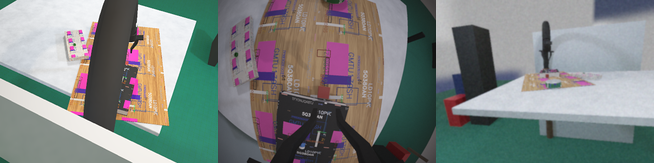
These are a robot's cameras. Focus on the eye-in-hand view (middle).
Q: please estimate depth for the block at (323, 92)
Use a full sentence.
A: Looking through the camera, the block at (323, 92) is about 21.5cm away.
Q: How much depth separates the book at (321, 133) from the surface at (244, 141)? Use a full sentence.
A: The surface at (244, 141) is more remote from the camera than the book at (321, 133) by 15.3cm.
Q: Compare the depth of the surface at (412, 61) and the box at (245, 51). Which is farther? Use a full sentence.
A: Comparing the surface at (412, 61) with the box at (245, 51), the object at greater depth is the surface at (412, 61).
Q: Less than 10cm from the camera: is that where the surface at (240, 23) is? Return a boolean.
A: False
